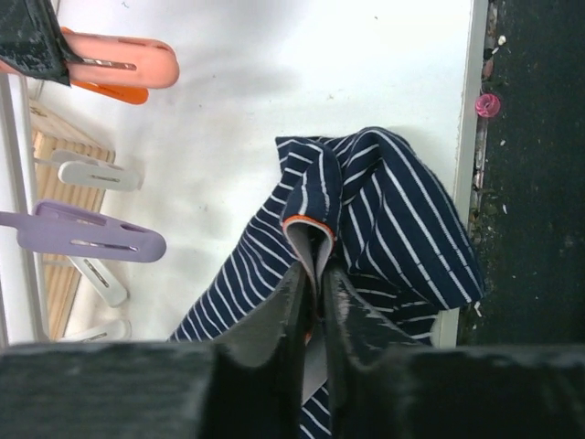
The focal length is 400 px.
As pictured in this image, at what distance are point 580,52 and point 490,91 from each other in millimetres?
32

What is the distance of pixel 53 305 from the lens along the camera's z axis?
347 mm

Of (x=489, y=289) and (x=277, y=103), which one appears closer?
(x=489, y=289)

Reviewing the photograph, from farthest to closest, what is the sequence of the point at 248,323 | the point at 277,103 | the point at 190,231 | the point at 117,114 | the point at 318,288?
the point at 117,114
the point at 190,231
the point at 277,103
the point at 318,288
the point at 248,323

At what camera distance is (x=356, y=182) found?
0.155 metres

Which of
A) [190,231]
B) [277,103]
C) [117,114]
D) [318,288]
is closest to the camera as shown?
[318,288]

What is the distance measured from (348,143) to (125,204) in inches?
8.43

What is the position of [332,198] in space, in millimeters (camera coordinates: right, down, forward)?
(15, -8, 147)

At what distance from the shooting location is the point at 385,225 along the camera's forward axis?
0.148 meters

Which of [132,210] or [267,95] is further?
[132,210]

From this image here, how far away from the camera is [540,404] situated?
0.030 m

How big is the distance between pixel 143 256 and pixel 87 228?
28mm

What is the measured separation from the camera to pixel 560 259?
13.0 cm

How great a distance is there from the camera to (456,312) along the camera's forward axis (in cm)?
14.6

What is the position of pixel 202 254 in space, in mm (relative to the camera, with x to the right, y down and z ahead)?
(-54, 21, 243)

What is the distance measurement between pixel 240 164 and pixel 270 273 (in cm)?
7.4

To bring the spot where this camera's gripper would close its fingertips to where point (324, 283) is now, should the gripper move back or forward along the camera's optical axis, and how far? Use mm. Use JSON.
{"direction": "back", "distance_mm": 29}

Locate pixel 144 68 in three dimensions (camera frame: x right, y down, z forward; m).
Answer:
(-0.054, -0.055, 0.147)

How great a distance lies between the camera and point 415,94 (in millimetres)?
160

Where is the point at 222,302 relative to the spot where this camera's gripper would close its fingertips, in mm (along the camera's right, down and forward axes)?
(-44, 23, 54)

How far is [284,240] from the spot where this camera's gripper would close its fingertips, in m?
0.037

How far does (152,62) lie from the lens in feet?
0.483

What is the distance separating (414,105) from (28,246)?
166 mm

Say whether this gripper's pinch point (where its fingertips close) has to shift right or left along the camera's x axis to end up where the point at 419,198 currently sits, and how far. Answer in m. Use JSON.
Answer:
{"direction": "right", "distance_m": 0.038}

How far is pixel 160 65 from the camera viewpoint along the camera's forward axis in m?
0.148

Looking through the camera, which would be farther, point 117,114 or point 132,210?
point 117,114

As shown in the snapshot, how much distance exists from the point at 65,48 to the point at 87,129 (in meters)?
0.264
